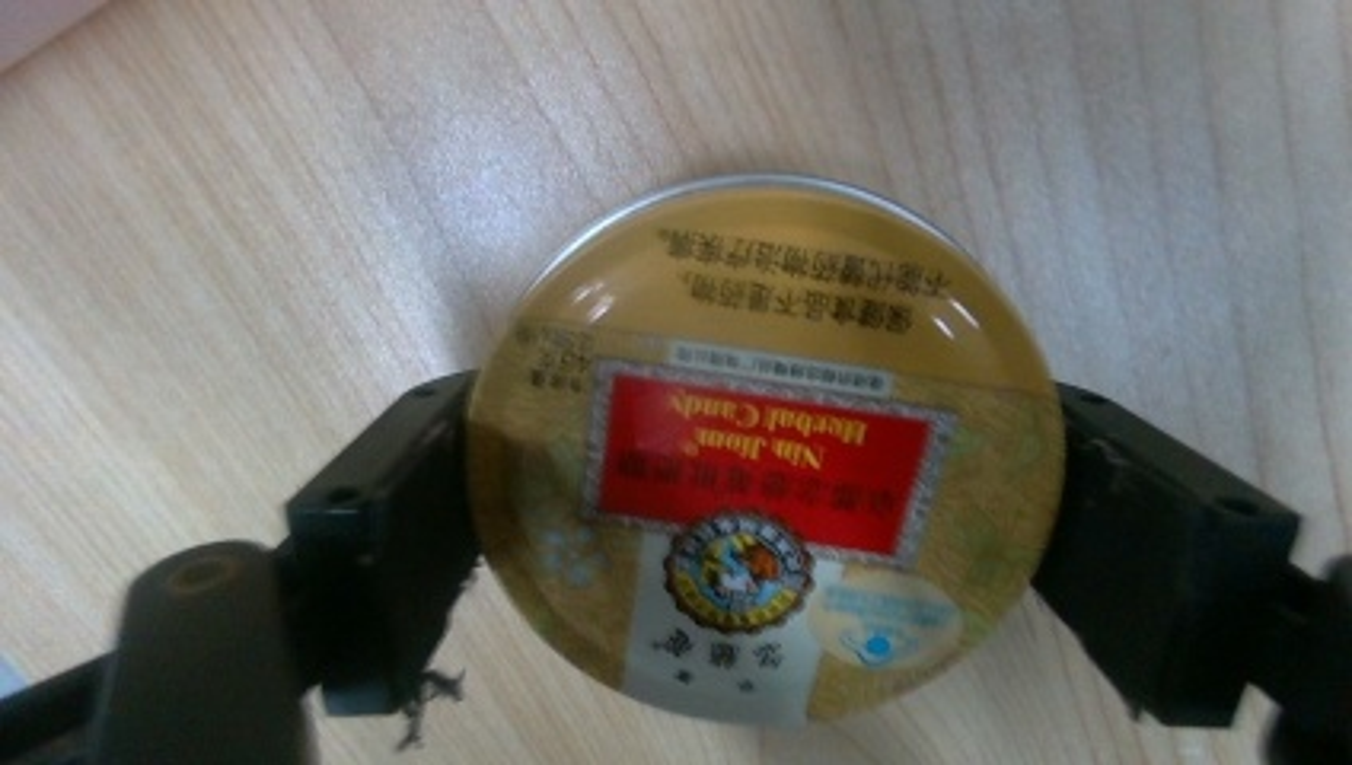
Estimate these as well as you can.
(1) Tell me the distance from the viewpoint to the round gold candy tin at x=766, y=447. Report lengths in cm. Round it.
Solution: 7 centimeters
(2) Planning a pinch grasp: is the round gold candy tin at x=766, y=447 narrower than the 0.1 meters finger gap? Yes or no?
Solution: yes
